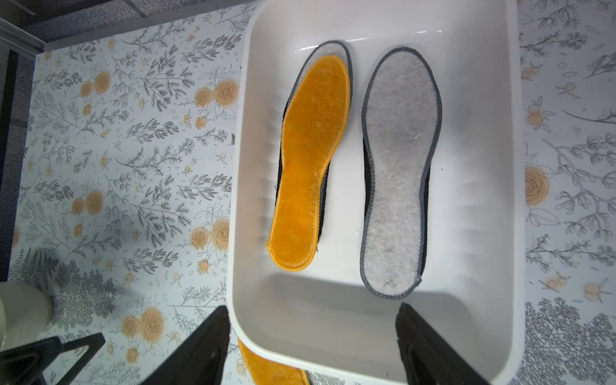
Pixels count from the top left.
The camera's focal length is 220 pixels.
my fingertips and the orange insole @ (310, 160), less than 0.4 m apart?

Yes.

